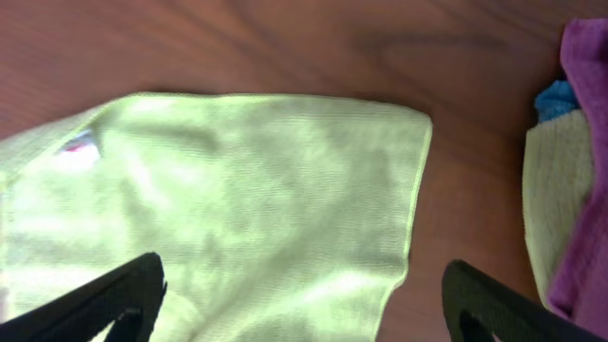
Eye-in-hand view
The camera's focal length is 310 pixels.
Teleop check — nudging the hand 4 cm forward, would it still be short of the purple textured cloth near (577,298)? Yes.
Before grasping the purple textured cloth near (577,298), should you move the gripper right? Yes.
